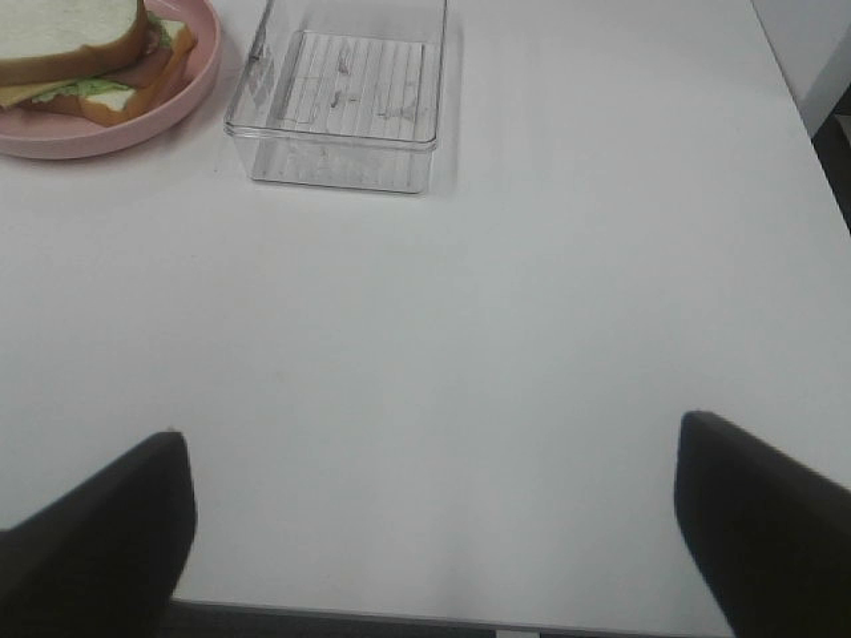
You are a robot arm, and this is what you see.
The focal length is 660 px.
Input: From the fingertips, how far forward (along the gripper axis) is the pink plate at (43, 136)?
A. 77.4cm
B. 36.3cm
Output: B. 36.3cm
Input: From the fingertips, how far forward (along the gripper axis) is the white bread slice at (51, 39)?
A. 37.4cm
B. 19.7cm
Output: A. 37.4cm
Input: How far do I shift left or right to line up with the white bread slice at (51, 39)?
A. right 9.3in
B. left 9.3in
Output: B. left 9.3in
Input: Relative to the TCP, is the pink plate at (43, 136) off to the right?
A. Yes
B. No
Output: B. No
